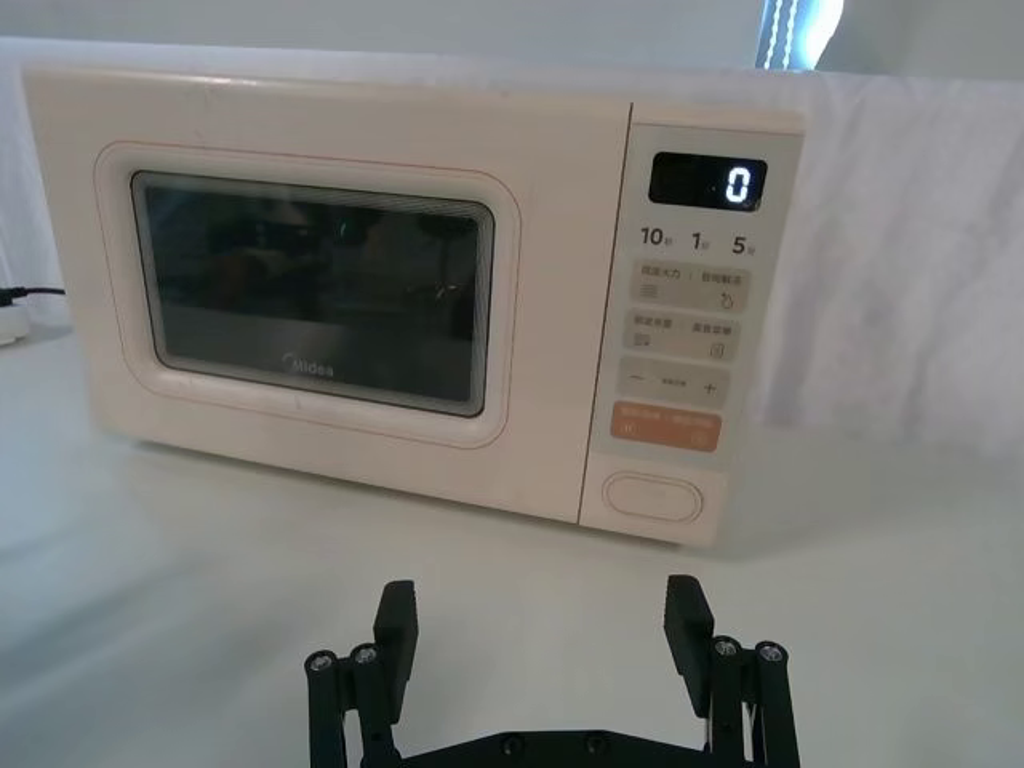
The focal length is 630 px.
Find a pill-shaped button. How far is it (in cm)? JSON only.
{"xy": [655, 495], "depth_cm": 36.2}
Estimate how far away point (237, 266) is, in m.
0.37
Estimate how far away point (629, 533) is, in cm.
37.5
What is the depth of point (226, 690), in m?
0.27
